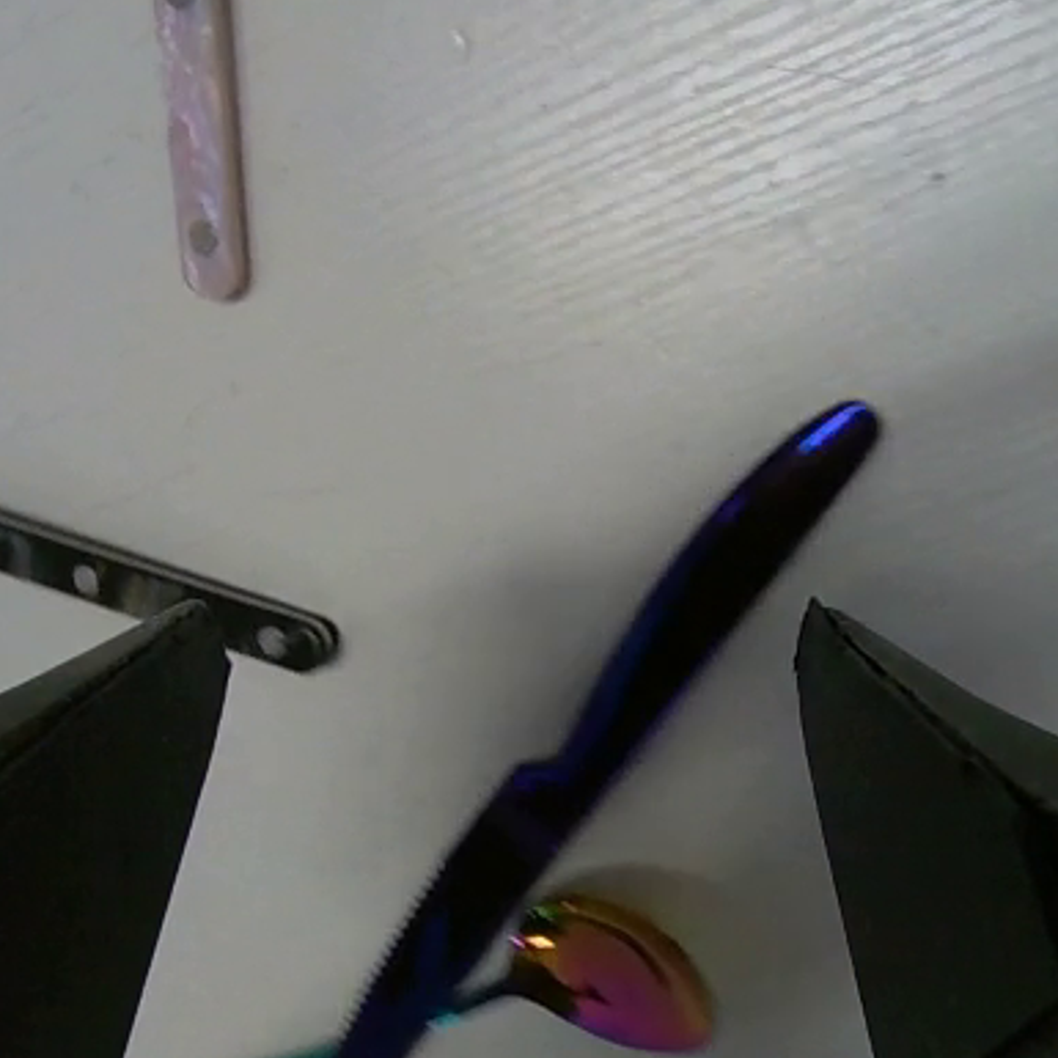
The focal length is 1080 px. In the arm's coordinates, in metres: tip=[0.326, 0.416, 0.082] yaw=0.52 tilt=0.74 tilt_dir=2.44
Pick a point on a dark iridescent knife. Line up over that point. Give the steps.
Dark iridescent knife: at (757, 529)
Going straight down, the gripper lands at: (628, 537)
Offset right in the picture ≈ 0.025 m
Offset up in the picture ≈ 0.004 m
Picture right, in the arm's axes = (cos(yaw), sin(yaw)) = (cos(0.52), sin(0.52)) = (0.868, 0.497)
Picture up, in the arm's axes = (-sin(yaw), cos(yaw)) = (-0.497, 0.868)
Move = offset right · picture right + offset up · picture up = 0.025 · (0.868, 0.497) + 0.004 · (-0.497, 0.868) = (0.020, 0.016) m
New position = tip + move = (0.326, 0.416) + (0.020, 0.016) = (0.346, 0.432) m
Distance to move = √(0.020² + 0.016²) = 0.026 m
Lined up before moving (within 0.02 m)? 0.026 ≥ 0.02, so no
